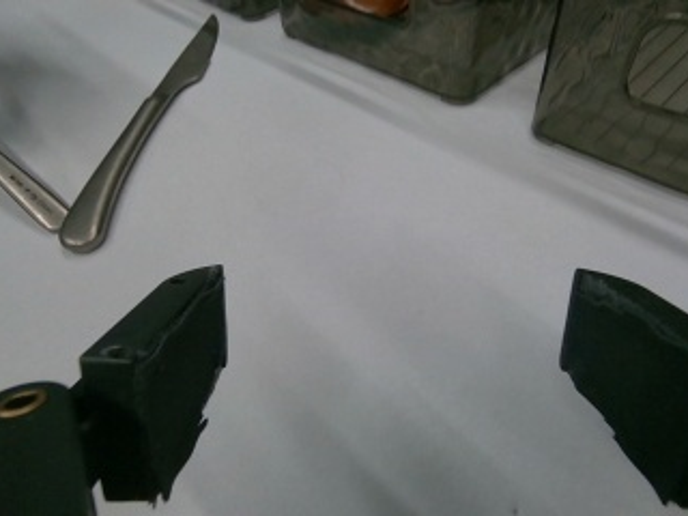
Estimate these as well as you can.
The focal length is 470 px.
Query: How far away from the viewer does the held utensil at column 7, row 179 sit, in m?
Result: About 0.228 metres from the camera.
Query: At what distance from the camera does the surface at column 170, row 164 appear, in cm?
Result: About 22.7 centimetres from the camera.
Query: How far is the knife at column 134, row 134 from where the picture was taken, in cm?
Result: Around 24.0 centimetres.
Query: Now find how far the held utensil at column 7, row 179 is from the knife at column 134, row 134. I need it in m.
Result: Estimated: 0.063 metres.
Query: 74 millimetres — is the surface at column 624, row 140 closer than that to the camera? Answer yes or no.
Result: No
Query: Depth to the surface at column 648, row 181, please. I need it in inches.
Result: 7.3 inches.
